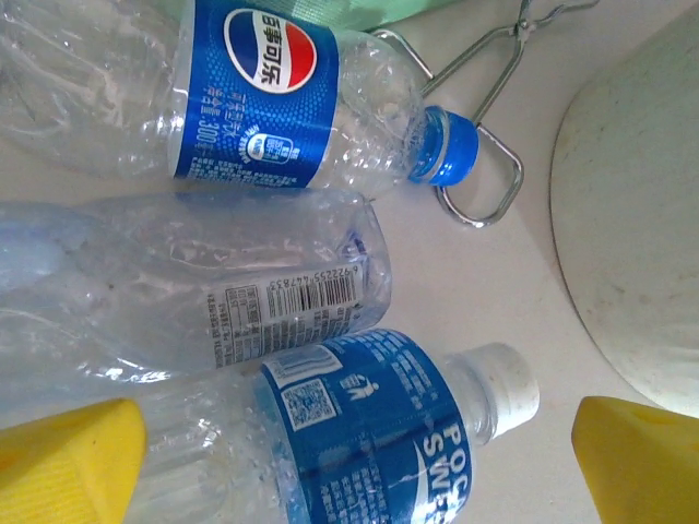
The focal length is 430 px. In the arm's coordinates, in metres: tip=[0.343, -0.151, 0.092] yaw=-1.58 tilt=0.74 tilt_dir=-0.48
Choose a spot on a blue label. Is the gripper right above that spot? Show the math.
Blue label: pixel (382, 437)
Where the gripper would land: (334, 411)
Offset right in the picture ~ 0.012 m
Offset up in the picture ~ -0.007 m
Picture right, in the arm's axes = (cos(yaw), sin(yaw)) = (cos(-1.58), sin(-1.58)) = (-0.009, -1.000)
Picture up, in the arm's axes = (-sin(yaw), cos(yaw)) = (1.000, -0.009)
Move = offset right * picture right + offset up * picture up = 0.012 * (-0.009, -1.000) + (-0.007) * (1.000, -0.009) = (-0.007, -0.012) m
Goal = tip + move = (0.343, -0.151) + (-0.007, -0.012) = (0.336, -0.163) m
Length of the move = sqrt((-0.007)**2 + (-0.012)**2) = 0.014 m
Lined up (within 0.02 m)? 0.014 < 0.02, so yes
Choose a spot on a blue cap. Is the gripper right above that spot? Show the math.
Blue cap: pixel (452, 147)
Where the gripper would land: (334, 411)
Offset right in the picture ~ 0.056 m
Offset up in the picture ~ 0.090 m
Picture right, in the arm's axes = (cos(yaw), sin(yaw)) = (cos(-1.58), sin(-1.58)) = (-0.009, -1.000)
Picture up, in the arm's axes = (-sin(yaw), cos(yaw)) = (1.000, -0.009)
Move = offset right * picture right + offset up * picture up = 0.056 * (-0.009, -1.000) + 0.090 * (1.000, -0.009) = (0.089, -0.057) m
Goal = tip + move = (0.343, -0.151) + (0.089, -0.057) = (0.432, -0.208) m
Length of the move = sqrt(0.089**2 + (-0.057)**2) = 0.106 m
Lined up (within 0.02 m)? 0.106 >= 0.02, so no
